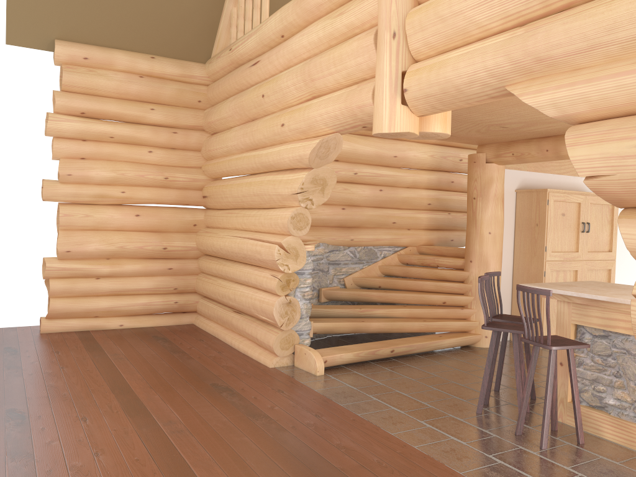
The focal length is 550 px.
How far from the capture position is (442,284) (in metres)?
8.45

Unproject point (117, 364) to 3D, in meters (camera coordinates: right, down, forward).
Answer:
(-2.44, 1.53, 6.70)

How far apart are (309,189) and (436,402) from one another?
9.00 feet

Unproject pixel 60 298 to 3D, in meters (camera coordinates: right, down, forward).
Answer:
(-3.92, 0.91, 8.39)

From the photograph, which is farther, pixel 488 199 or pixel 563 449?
pixel 488 199

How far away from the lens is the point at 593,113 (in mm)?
3237

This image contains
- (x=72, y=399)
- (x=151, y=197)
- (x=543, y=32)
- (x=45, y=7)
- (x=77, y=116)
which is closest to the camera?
(x=543, y=32)

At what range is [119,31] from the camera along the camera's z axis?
8.42 metres

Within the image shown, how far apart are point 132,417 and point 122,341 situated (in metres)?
3.14

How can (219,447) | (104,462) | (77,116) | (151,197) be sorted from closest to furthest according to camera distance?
(104,462) < (219,447) < (77,116) < (151,197)

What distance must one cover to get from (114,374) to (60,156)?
12.3ft

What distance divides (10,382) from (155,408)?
6.14ft

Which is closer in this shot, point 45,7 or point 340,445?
point 340,445

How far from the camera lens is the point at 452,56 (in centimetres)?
415

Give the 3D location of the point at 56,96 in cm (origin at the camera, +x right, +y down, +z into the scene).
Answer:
(-384, -209, 810)

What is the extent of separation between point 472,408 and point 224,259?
178 inches

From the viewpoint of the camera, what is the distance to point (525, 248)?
8.57 metres

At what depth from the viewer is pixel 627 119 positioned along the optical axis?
3020 mm

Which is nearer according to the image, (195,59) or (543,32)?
(543,32)

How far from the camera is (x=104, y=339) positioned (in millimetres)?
7997

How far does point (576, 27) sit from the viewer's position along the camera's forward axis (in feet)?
10.6

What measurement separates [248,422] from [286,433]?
407 millimetres

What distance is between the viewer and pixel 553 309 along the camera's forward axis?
334 inches
